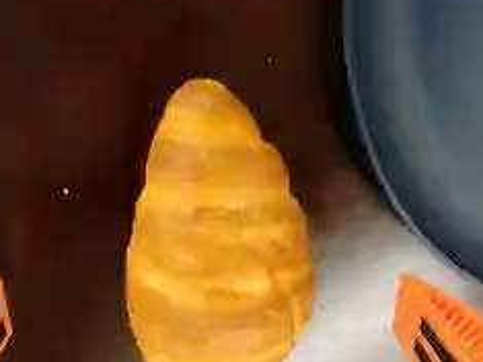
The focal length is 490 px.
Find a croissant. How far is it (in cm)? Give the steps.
Location: (218, 270)
Endpoints: (126, 265), (311, 265)
Apparent size = 311 − 126 = 185 px
Real size ≈ 6.4 cm
Depth = focal length × real size / apparent size = 490 × 6.4 / 185 = 17.0 cm
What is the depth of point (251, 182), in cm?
15.9
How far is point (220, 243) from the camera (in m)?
0.16
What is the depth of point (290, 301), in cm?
16.6
